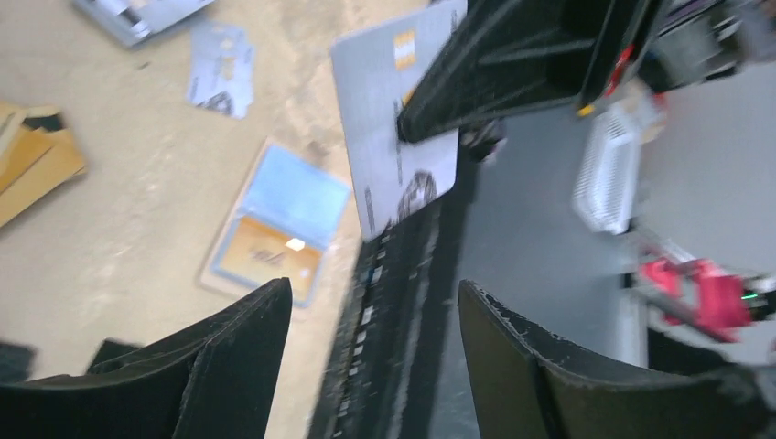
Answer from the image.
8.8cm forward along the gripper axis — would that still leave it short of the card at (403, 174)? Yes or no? no
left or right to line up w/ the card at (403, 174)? right
